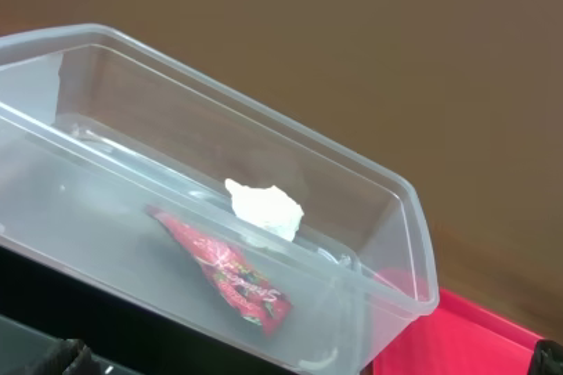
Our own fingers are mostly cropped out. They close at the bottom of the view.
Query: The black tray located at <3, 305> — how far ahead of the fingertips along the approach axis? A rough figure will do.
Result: ~12 centimeters.
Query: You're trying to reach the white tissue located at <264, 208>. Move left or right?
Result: Left.
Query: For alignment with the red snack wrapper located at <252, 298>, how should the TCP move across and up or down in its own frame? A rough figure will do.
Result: Left by 4 centimeters and down by 10 centimeters.
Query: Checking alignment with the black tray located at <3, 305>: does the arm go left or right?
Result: Left.
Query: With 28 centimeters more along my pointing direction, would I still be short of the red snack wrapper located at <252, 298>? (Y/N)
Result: N.
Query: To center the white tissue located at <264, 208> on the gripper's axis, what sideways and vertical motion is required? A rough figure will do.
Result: Left by 4 centimeters and down by 10 centimeters.
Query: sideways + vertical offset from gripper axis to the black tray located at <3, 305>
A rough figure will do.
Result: Left by 17 centimeters and down by 9 centimeters.
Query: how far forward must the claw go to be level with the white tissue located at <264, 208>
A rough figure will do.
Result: ~27 centimeters.
